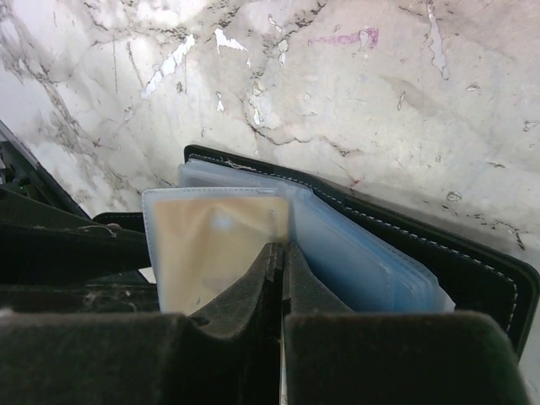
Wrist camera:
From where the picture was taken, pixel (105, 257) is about 166 mm away.
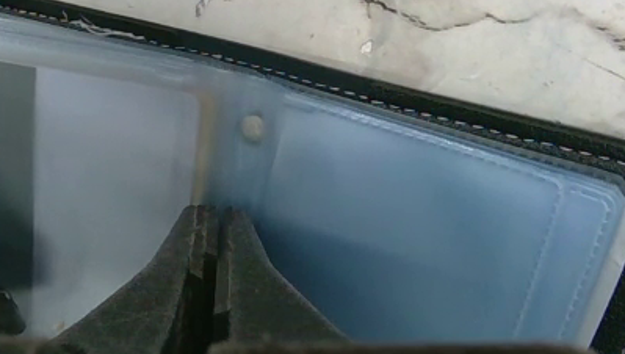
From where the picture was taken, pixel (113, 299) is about 92 mm away.
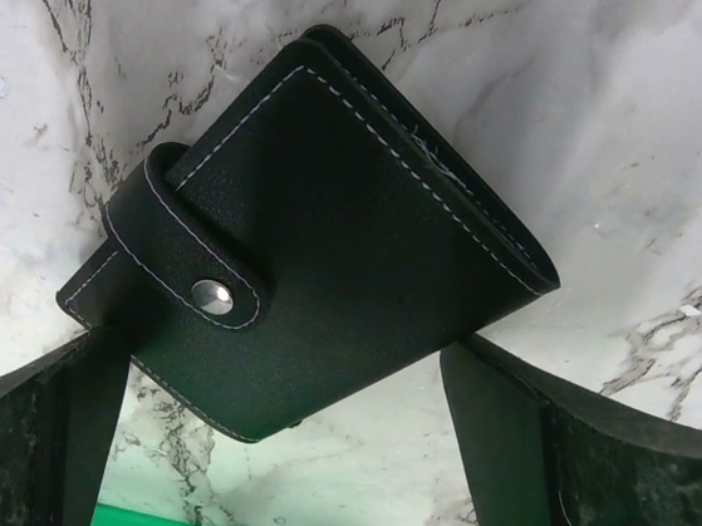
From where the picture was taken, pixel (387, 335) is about 128 mm away.
